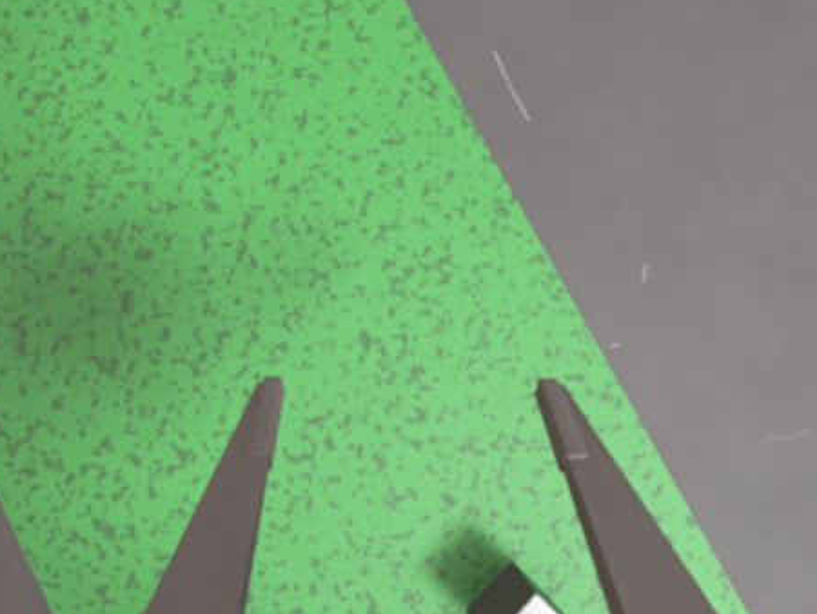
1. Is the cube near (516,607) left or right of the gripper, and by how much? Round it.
right: 5 centimeters
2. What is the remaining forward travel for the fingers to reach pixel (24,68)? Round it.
16 centimeters
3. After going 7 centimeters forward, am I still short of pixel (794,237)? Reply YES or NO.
YES
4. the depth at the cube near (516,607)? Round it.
20 centimeters
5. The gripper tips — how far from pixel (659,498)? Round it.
17 centimeters
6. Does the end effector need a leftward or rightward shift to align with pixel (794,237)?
right
